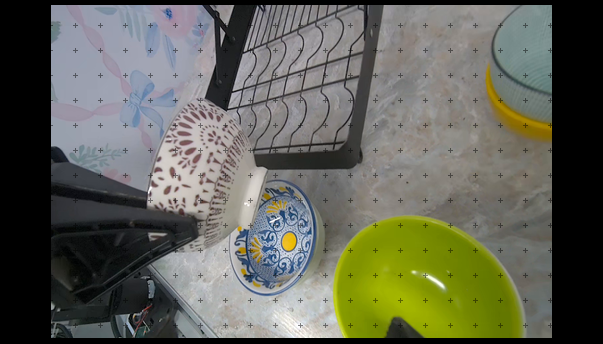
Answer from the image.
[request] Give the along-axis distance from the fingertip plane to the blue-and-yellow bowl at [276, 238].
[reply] Around 18.6 cm.
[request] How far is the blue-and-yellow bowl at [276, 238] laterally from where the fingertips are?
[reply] Left by 1.4 cm.
